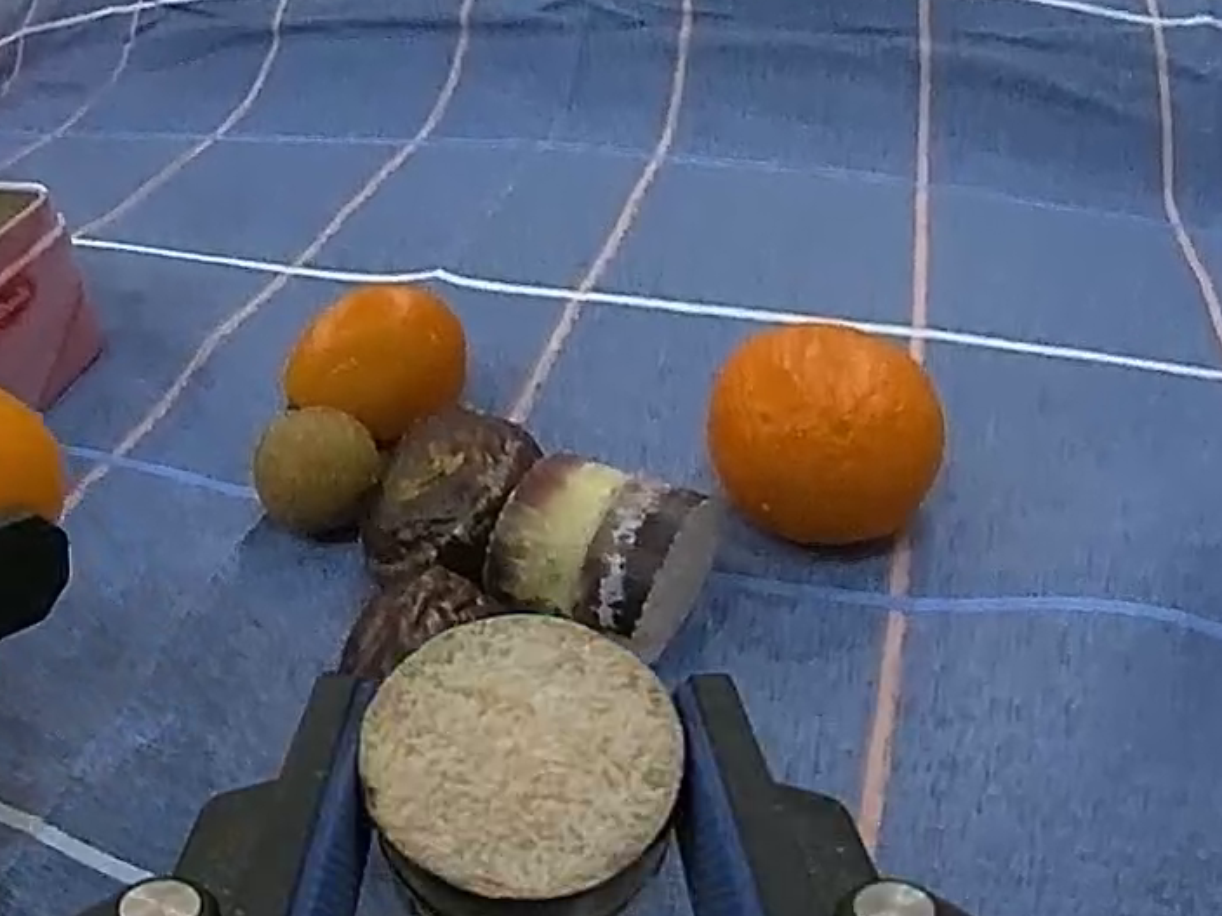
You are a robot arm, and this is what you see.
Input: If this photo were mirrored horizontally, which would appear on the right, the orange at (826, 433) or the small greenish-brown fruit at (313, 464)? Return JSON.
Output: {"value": "the small greenish-brown fruit"}
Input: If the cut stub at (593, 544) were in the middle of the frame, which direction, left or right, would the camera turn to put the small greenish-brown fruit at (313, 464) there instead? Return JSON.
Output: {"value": "left"}
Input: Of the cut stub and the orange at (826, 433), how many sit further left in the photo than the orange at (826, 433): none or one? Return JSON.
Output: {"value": "one"}
